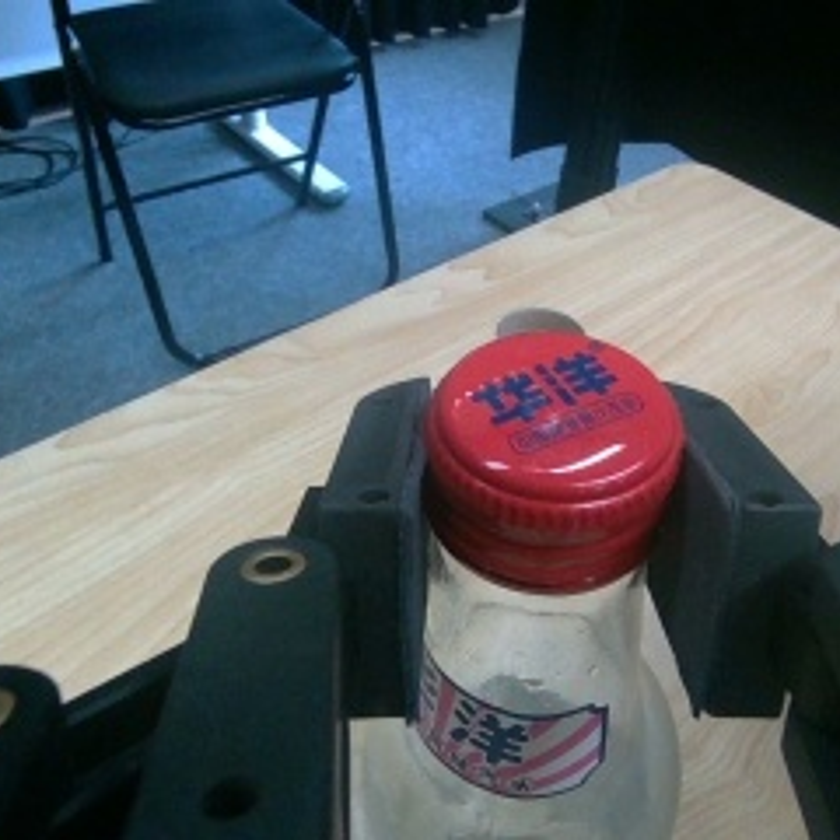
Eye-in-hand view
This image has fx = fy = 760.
the red cap at [551, 421] width ... 3 cm.
depth at the red cap at [551, 421] ... 9 cm.
depth to the label at [523, 757] ... 10 cm.
